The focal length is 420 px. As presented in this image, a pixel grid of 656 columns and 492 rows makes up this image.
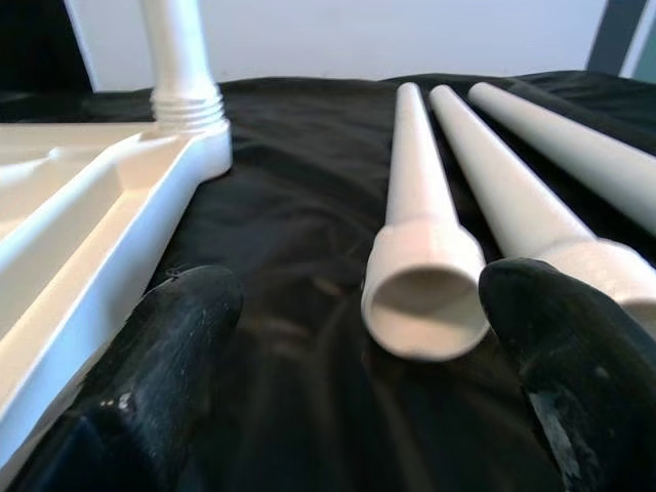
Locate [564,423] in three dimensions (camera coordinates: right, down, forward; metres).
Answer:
(0.040, 0.032, 0.069)

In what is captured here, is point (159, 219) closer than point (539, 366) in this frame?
No

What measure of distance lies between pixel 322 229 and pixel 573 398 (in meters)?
0.166

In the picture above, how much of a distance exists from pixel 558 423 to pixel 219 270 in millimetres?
73

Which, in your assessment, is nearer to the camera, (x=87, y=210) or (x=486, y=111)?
(x=87, y=210)

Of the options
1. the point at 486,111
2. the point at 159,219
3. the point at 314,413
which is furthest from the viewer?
the point at 486,111

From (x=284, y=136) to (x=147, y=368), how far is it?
325 millimetres

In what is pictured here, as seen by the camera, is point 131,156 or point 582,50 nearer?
point 131,156

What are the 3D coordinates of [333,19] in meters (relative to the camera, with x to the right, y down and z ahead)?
(0.007, -0.316, 0.598)

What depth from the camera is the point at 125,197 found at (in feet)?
0.841

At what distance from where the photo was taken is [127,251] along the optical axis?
171mm

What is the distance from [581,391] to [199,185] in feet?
0.865

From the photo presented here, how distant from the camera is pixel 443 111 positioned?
0.391m

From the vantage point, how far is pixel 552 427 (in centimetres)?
7.1

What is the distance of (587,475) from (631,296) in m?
0.076

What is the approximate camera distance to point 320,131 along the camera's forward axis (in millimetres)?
382

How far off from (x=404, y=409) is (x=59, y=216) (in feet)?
0.598

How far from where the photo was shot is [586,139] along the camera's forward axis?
0.271 m

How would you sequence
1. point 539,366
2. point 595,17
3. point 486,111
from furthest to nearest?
point 595,17 → point 486,111 → point 539,366

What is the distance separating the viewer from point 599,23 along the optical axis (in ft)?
2.124

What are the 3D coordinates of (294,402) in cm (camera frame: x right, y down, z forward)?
(-1.0, 5.1, 12.6)

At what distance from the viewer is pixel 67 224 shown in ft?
0.658

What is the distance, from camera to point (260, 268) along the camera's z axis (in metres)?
0.194
